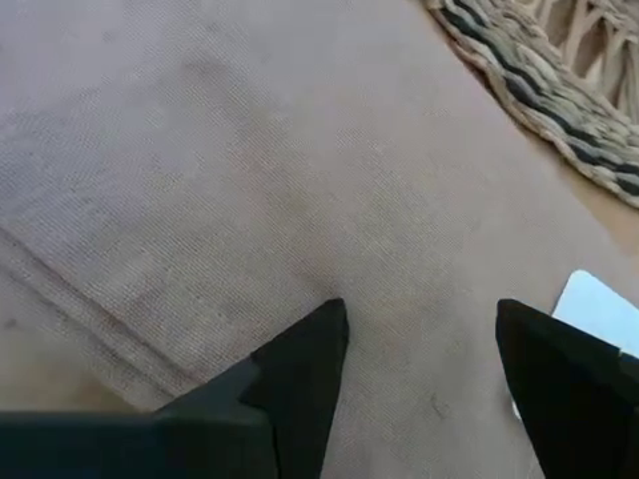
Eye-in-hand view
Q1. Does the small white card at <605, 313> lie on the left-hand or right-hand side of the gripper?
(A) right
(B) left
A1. (A)

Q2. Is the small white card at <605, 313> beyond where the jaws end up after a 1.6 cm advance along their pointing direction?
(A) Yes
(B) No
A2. (A)

